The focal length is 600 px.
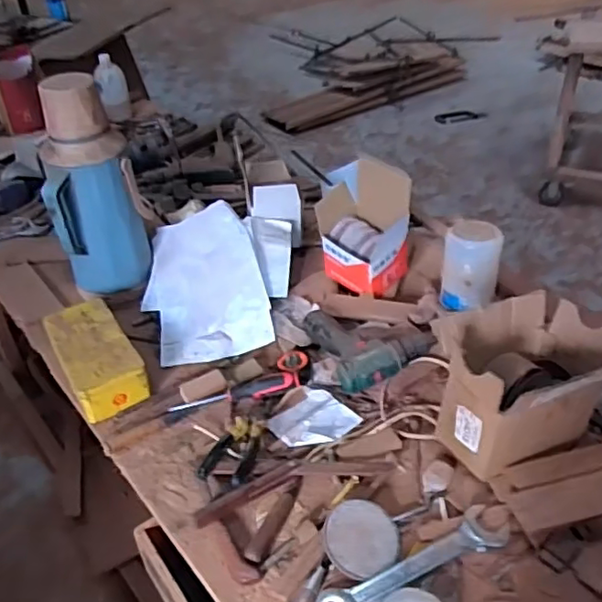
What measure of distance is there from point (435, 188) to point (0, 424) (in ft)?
6.61

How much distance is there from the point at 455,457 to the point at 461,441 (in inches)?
2.13

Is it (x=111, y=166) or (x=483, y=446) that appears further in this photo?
(x=111, y=166)

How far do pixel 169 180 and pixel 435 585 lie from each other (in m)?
1.07

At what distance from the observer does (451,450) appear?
32.96 inches

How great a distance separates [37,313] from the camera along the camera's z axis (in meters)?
1.14

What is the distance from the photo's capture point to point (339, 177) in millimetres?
1390

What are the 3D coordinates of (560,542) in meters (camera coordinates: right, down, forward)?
(0.320, 0.299, 0.746)

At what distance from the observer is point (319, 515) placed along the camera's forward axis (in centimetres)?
79.4

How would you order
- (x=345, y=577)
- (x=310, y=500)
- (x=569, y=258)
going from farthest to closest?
1. (x=569, y=258)
2. (x=310, y=500)
3. (x=345, y=577)

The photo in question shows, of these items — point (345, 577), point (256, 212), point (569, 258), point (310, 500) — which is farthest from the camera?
point (569, 258)

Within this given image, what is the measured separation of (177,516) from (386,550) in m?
0.29

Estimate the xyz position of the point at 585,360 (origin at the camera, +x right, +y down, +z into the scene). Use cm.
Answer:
(39.2, 8.3, 83.9)

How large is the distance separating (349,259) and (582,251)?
5.235 feet

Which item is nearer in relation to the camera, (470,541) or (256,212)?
(470,541)

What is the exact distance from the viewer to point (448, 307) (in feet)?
3.43

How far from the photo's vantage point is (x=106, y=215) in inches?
42.73

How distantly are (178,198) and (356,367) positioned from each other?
703 mm

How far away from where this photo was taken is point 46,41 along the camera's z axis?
2.50 metres

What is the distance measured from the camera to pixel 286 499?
31.71 inches

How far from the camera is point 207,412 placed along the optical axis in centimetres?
95.4

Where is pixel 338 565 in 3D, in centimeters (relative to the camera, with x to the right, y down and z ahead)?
(4.5, 32.2, 72.4)

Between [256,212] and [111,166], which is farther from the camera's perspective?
[256,212]
